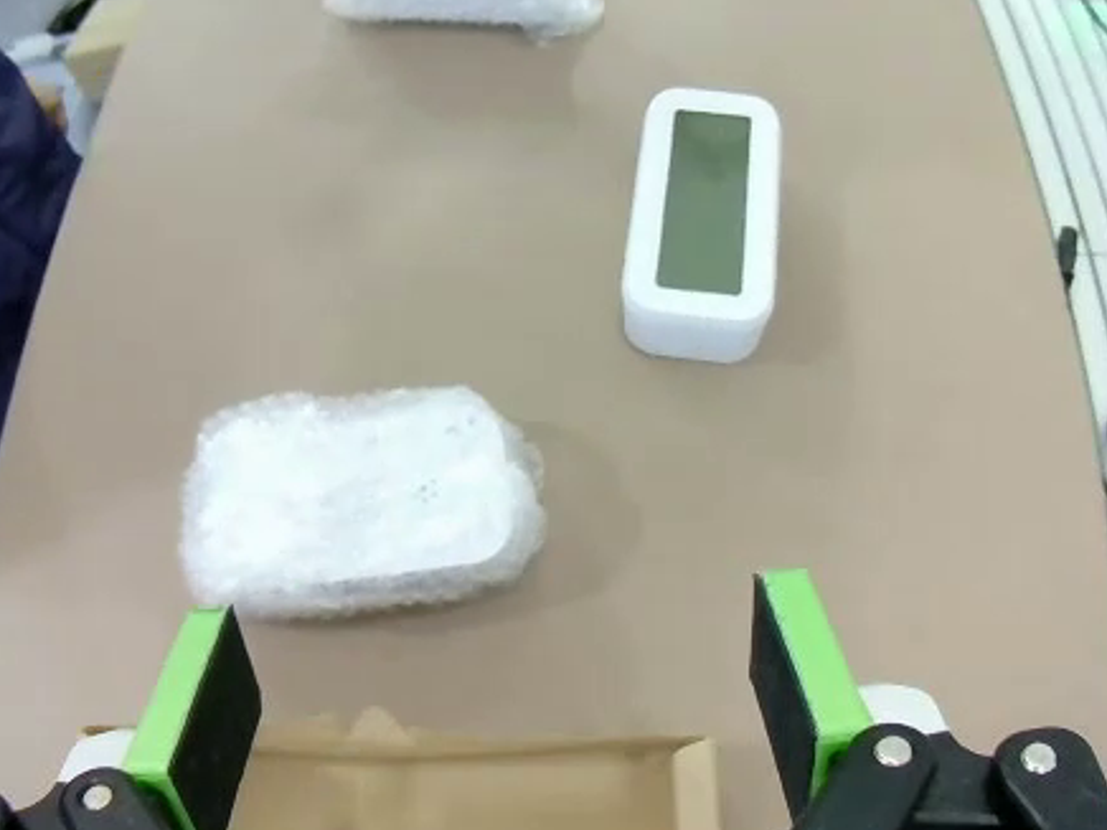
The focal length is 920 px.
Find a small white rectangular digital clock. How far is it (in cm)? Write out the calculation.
Position in the image: (699, 257)
Edge pixels: (631, 217), (775, 233)
Size in the image = √((775 - 631)² + (233 - 217)²) = 145 px
Real size ≈ 7.0 cm
Depth = focal length · real size / size in the image = 920 · 7.0 / 145 = 44.4 cm
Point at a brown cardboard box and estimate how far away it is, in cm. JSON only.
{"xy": [377, 823], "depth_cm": 37.0}
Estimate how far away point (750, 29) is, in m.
0.539
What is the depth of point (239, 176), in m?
0.540
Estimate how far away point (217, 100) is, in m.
0.571
